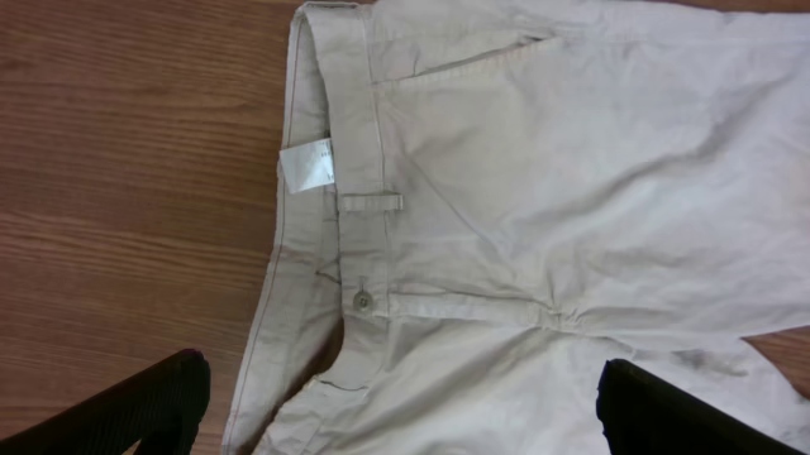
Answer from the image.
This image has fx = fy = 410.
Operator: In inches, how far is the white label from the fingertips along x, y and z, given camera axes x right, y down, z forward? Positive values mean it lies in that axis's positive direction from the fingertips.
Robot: -3.2, -3.5, 10.0
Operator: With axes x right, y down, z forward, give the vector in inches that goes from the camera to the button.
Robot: -1.5, 2.6, 14.5
